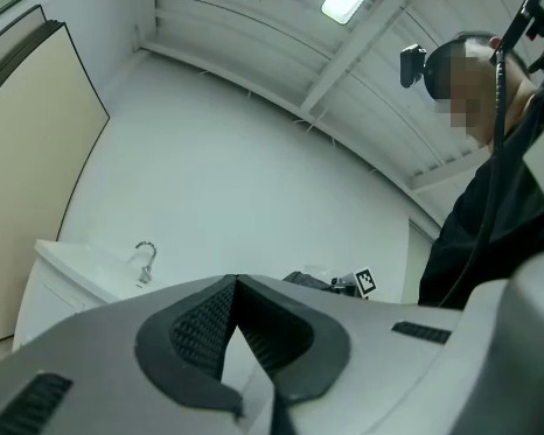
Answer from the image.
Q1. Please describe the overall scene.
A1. The view looks upward into a white room with a beamed ceiling, with the gripper's jaws in the foreground. A person in dark clothing, wearing a head-mounted device, is on the right, and their face is pixelated. A white counter with a faucet is on the left.

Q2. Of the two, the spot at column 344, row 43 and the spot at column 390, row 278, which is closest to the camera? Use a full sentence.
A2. Of the spot at column 344, row 43 and the spot at column 390, row 278, the one in front from the camera's view is the spot at column 344, row 43.

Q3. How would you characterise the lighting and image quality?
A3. The room is lit brightly enough to see clearly, with a cool greenish tint and a wide-angle distortion.

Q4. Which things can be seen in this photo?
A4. The photo shows black and grey gripper jaws, a faucet above a white counter, a person in dark clothing, a device with a black-and-white square marker, and a ceiling light.

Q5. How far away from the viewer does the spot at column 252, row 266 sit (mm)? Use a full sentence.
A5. Seen from the camera, the spot at column 252, row 266 lies at a depth of 1366 mm.

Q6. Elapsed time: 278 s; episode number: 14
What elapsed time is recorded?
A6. 278 s

